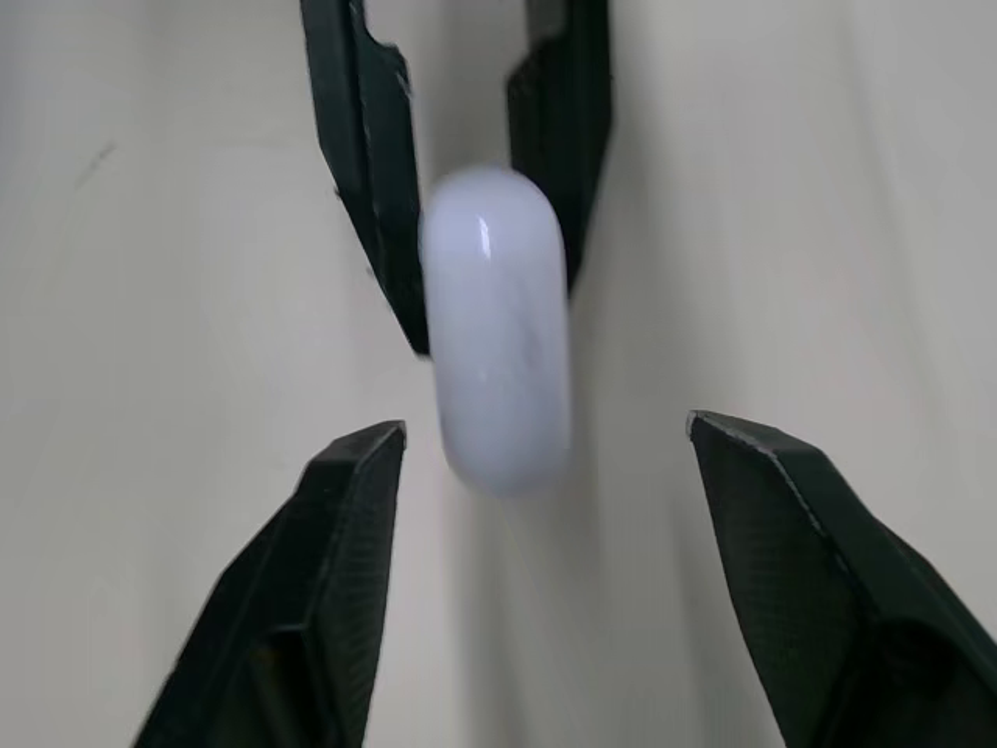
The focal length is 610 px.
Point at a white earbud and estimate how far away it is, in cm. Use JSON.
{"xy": [489, 242], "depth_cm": 8.1}
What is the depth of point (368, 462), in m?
0.084
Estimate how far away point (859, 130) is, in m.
0.195
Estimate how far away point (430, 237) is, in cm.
8.5
